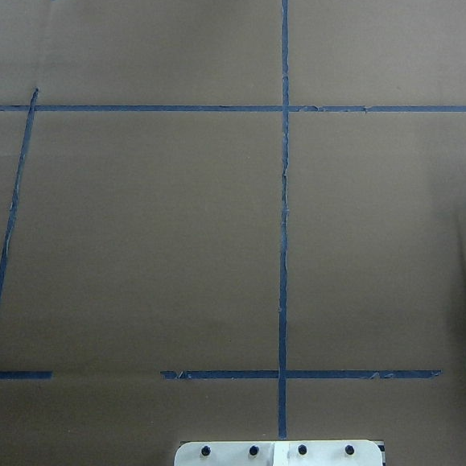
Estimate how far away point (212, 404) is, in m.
0.740
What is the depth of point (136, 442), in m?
0.727
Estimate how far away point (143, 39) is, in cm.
93.9
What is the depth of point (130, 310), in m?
0.787
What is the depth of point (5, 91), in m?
0.901
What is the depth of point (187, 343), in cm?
76.8
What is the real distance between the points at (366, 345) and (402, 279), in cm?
10.5
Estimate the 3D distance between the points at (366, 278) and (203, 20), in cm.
50.9
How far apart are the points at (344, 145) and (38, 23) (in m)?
0.554
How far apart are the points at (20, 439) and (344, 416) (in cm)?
41.9
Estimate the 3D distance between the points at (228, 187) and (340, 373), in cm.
31.2
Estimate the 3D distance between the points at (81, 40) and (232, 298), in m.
0.501
